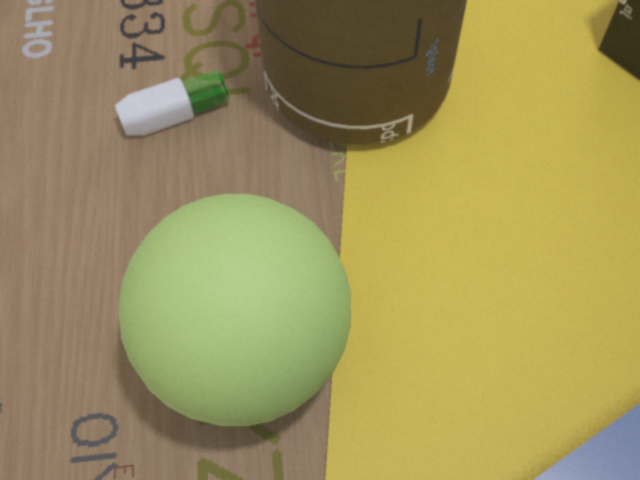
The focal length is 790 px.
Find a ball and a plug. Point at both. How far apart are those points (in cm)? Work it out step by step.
Ball: at (235, 310), depth ~ 19.5 cm
Plug: at (171, 103), depth ~ 29.0 cm
Offset in the image plane ~ 7.6 cm
Depth offset = 29.0 - 19.5 = 9.5 cm
Distance = sqrt(offset in the image plane**2 + depth offset**2) = sqrt(7.6**2 + 9.5**2) = 12.2 cm
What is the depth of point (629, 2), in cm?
28.6
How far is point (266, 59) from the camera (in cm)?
27.7
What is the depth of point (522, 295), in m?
0.264
